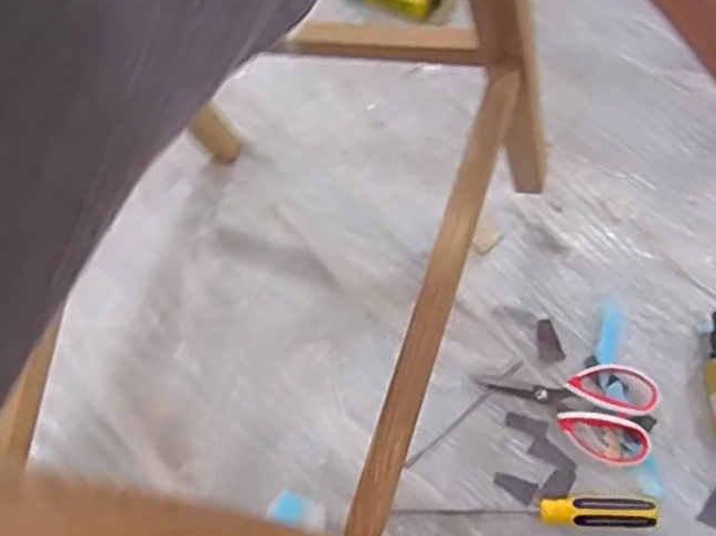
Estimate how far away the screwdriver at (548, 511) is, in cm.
75.5
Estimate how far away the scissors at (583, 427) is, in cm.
79.3
